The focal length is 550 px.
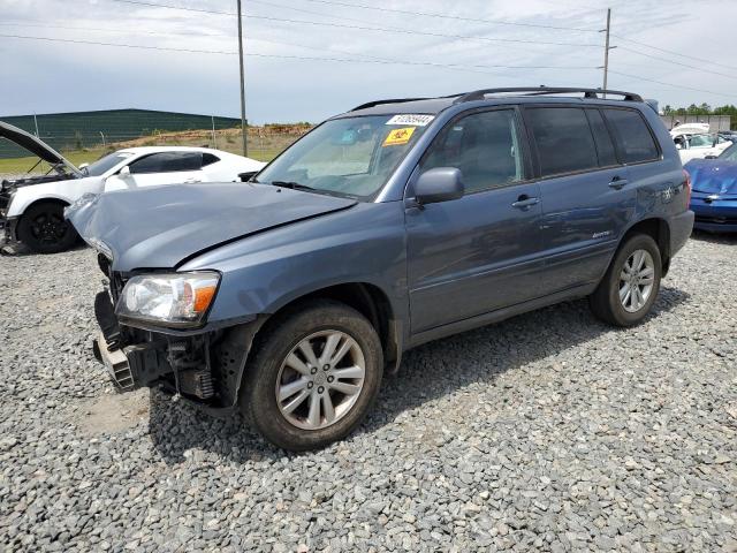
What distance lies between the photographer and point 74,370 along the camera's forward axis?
3930 millimetres

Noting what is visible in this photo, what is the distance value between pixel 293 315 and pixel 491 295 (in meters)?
1.42

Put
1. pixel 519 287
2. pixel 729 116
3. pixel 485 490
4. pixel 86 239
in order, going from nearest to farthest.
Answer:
pixel 485 490, pixel 86 239, pixel 519 287, pixel 729 116

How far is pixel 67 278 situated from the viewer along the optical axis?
6.56 meters

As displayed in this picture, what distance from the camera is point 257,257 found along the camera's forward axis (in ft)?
8.47

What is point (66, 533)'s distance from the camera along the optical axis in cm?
238

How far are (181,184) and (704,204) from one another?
7.62 metres

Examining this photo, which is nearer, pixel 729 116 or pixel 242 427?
pixel 242 427

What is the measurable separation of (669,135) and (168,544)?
4795mm

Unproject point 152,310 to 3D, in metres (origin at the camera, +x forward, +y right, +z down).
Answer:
(2.48, -0.97, 0.15)

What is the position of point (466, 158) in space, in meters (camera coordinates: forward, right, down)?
(3.46, 0.62, -0.74)

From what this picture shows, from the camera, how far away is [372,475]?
2762 millimetres

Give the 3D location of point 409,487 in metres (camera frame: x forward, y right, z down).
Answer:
(2.66, 0.20, 1.02)

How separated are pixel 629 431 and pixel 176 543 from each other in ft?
7.99

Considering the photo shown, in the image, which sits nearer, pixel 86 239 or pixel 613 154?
pixel 86 239

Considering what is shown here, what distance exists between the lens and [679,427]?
3.16m

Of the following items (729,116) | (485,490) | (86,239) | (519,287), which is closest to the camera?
(485,490)

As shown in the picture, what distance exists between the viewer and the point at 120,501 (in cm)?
258

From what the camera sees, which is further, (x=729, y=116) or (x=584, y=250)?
(x=729, y=116)

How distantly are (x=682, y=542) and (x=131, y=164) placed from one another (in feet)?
28.3

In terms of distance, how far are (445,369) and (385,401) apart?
2.04ft

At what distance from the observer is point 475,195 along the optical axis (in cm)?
341

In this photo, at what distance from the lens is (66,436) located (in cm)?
311
